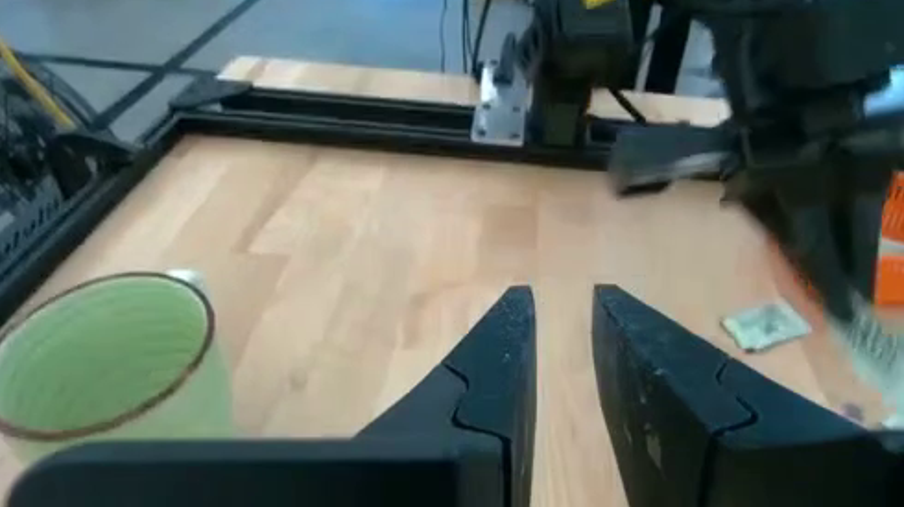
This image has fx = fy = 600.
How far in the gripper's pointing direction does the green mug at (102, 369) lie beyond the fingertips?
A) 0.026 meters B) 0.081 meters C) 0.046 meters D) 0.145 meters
D
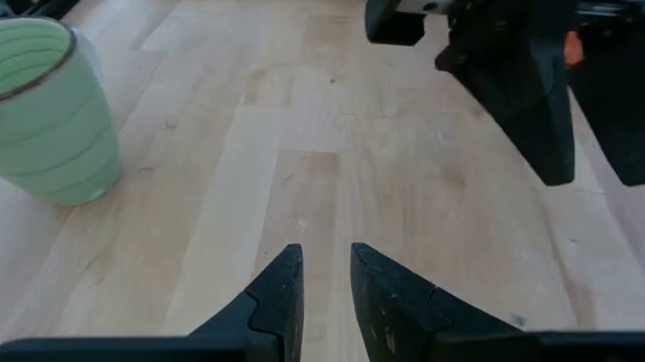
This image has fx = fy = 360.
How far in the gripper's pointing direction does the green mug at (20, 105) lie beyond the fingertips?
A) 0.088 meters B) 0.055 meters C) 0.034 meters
A
